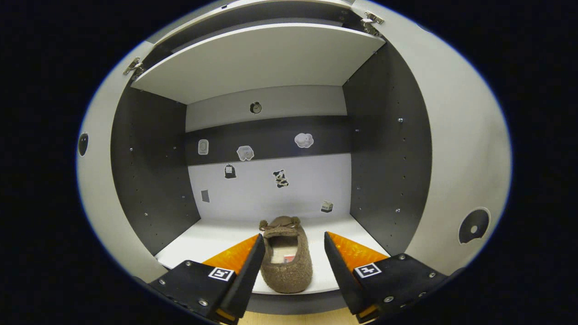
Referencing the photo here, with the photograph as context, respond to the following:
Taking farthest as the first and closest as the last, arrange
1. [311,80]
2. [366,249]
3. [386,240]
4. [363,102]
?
[311,80] > [363,102] > [386,240] > [366,249]

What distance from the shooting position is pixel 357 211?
14.52 inches

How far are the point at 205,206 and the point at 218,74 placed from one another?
18.16 inches

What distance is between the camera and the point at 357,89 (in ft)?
0.961

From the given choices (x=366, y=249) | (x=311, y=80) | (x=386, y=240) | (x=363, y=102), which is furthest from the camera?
(x=311, y=80)

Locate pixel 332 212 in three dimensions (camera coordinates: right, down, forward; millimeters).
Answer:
(141, 181, 430)

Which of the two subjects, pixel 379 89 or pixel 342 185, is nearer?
pixel 379 89

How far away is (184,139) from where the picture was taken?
1.294 ft

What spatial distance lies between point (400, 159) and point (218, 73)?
42.2 centimetres

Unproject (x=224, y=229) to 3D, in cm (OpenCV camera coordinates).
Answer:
(-20.2, 23.3, 37.8)

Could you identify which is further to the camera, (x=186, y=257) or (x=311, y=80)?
(x=311, y=80)

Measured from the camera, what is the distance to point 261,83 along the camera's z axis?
360mm

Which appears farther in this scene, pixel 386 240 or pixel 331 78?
pixel 331 78

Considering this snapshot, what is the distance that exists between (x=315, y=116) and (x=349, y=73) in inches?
7.04

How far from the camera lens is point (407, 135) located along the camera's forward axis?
16.2 centimetres

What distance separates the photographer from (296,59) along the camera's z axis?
239 mm

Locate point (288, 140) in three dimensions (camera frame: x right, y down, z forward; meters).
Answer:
(-0.003, -0.071, 0.407)

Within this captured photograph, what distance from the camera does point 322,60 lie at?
24.0 cm

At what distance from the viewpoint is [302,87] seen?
39.0 cm

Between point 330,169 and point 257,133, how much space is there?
0.241 meters

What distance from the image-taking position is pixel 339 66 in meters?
0.259

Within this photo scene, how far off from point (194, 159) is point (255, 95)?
0.303 meters

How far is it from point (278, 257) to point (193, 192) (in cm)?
37.0
